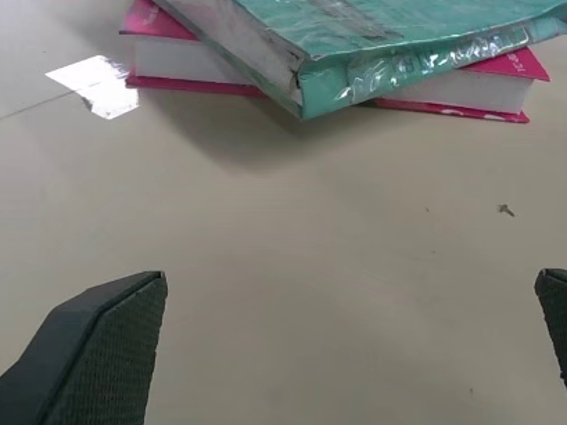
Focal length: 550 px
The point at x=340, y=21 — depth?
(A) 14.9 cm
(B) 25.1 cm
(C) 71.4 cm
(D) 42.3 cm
B
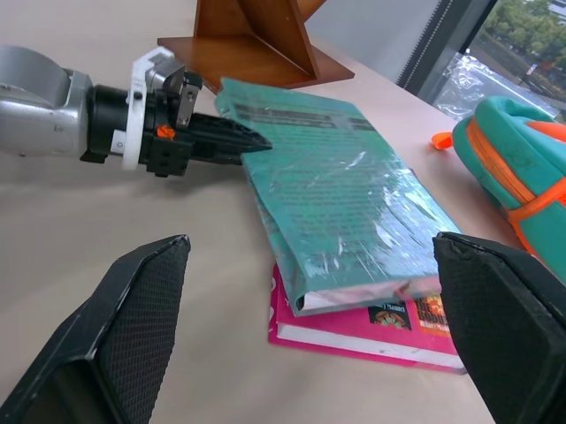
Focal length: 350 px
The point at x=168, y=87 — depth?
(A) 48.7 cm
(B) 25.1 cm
B
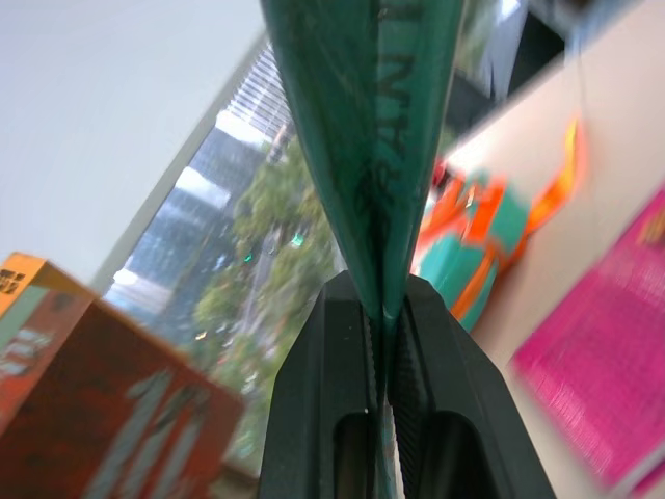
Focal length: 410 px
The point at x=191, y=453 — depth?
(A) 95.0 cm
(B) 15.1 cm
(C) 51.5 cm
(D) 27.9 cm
D
